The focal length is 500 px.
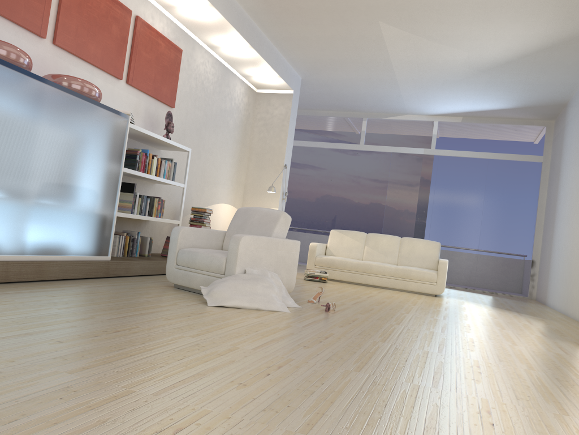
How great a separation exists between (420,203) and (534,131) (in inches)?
112

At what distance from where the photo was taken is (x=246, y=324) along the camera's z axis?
3269 mm

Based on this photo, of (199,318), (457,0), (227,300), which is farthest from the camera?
(457,0)

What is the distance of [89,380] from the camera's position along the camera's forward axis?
5.85ft

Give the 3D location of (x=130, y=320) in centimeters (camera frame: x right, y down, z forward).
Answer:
(-93, 60, 292)

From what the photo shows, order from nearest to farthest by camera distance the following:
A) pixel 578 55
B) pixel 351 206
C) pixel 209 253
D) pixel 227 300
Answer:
1. pixel 227 300
2. pixel 209 253
3. pixel 578 55
4. pixel 351 206

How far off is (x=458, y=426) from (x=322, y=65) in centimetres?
754

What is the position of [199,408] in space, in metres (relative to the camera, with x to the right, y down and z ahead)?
(-0.29, 0.63, 1.65)

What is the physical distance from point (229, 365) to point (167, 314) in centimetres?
115

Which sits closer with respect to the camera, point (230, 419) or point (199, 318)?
point (230, 419)

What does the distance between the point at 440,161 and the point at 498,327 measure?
6.38m

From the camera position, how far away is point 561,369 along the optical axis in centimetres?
310

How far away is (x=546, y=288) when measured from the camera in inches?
349

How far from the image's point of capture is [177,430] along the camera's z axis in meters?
1.45

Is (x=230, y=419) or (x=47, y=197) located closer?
(x=230, y=419)

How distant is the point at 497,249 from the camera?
401 inches

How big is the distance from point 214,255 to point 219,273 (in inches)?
6.4

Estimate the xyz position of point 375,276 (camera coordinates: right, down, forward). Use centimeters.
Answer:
(134, 92, 777)

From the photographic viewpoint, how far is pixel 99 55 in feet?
17.2

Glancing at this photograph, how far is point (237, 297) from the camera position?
3.91 m

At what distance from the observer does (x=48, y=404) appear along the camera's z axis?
4.98ft

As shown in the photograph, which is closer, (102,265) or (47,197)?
(47,197)

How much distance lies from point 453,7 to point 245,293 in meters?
4.39
